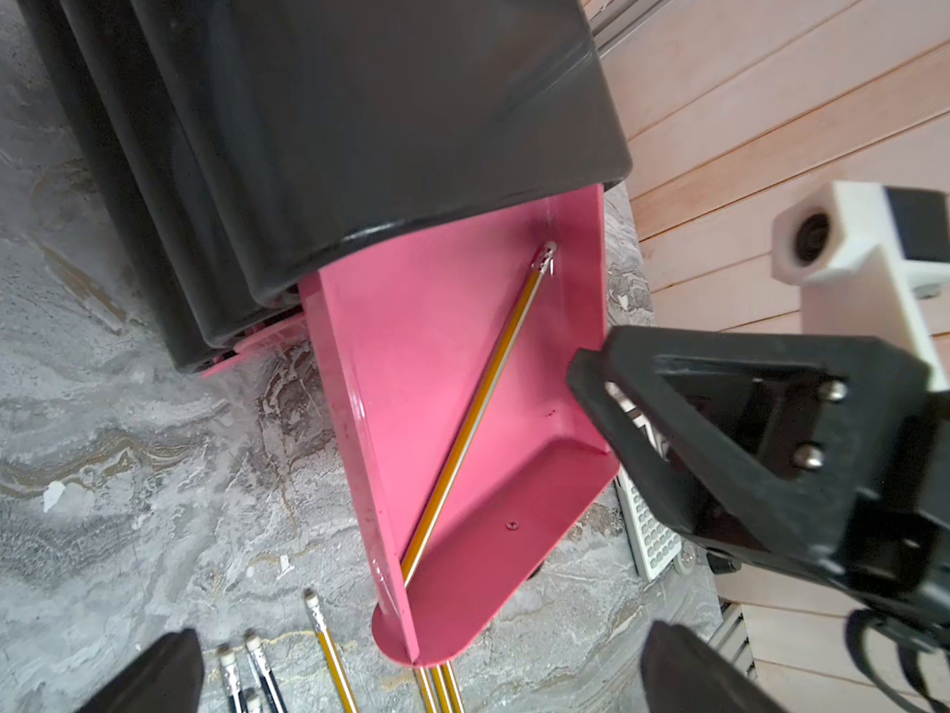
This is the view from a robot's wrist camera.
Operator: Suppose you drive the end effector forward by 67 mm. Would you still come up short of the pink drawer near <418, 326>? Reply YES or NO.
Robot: YES.
